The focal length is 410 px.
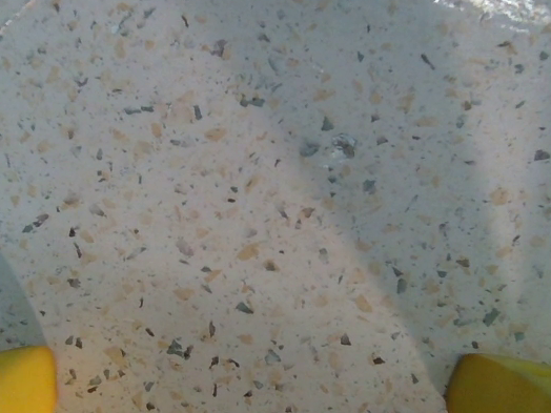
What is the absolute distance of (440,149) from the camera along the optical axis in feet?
0.284

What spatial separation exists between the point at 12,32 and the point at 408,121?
0.287ft

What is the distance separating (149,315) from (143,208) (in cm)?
2.4

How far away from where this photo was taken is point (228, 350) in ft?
0.295

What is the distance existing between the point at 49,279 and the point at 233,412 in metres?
0.052

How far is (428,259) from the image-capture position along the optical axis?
8.8cm

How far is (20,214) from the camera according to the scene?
3.51 inches

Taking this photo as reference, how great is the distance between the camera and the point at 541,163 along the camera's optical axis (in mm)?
86

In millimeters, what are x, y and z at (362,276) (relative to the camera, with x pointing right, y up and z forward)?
(19, -15, 88)

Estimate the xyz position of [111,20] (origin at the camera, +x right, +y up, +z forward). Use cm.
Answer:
(-3.5, 4.0, 8.7)

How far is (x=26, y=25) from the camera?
87mm

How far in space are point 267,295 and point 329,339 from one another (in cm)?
1.7

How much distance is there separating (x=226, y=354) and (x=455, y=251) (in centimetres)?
5.4

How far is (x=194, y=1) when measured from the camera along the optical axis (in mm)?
86

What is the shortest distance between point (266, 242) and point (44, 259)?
51 mm

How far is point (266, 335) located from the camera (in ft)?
0.294

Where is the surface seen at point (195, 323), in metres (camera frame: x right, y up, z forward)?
(-0.018, -0.026, 0.090)

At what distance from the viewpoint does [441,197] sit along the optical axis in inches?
3.43
